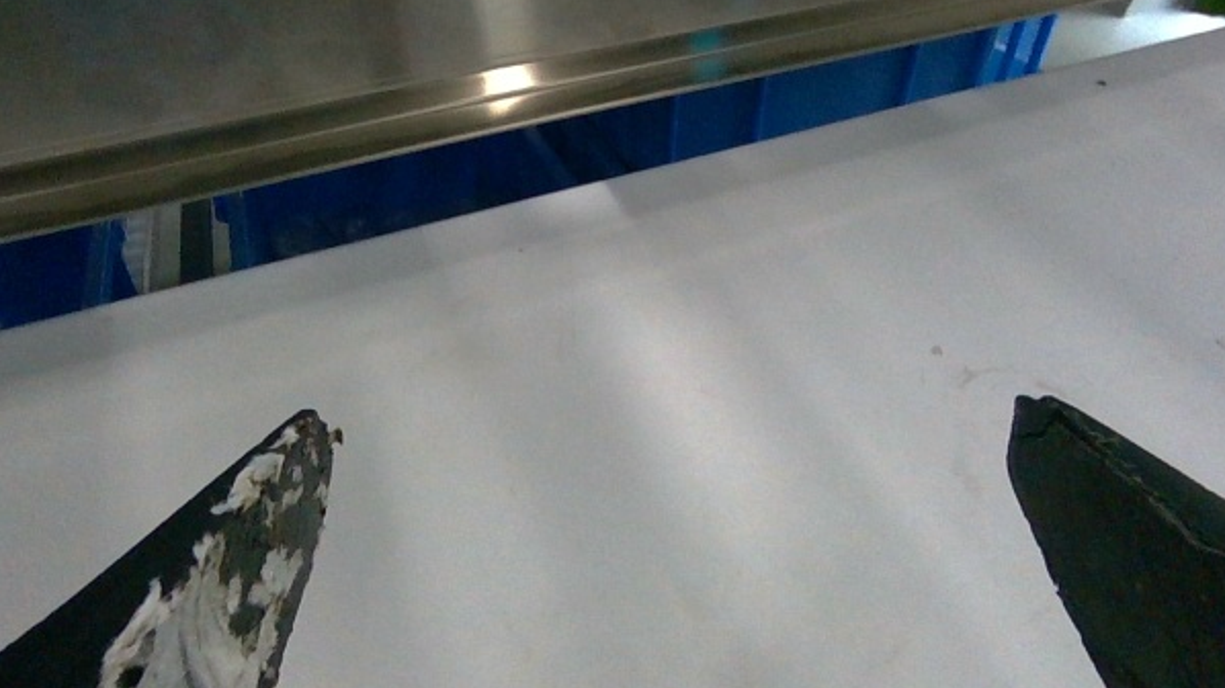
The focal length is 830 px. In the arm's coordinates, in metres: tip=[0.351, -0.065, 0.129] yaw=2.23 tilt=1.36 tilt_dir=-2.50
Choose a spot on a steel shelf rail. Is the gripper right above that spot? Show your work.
Steel shelf rail: at (111, 84)
Where the gripper would land: below the image
Gap right in the image ~ -0.179 m
Gap up in the image ~ 0.198 m
Image right, in the arm's axes = (cos(yaw), sin(yaw)) = (cos(2.23), sin(2.23)) = (-0.612, 0.790)
Image up, in the arm's axes = (-sin(yaw), cos(yaw)) = (-0.790, -0.612)
Move = gap right * image right + gap up * image up = -0.179 * (-0.612, 0.790) + 0.198 * (-0.790, -0.612) = (-0.047, -0.263) m
Target = tip + move = (0.351, -0.065) + (-0.047, -0.263) = (0.304, -0.328) m
Length of the move = sqrt((-0.047)**2 + (-0.263)**2) = 0.267 m
Lined up (within 0.02 m)? 0.267 >= 0.02, so no
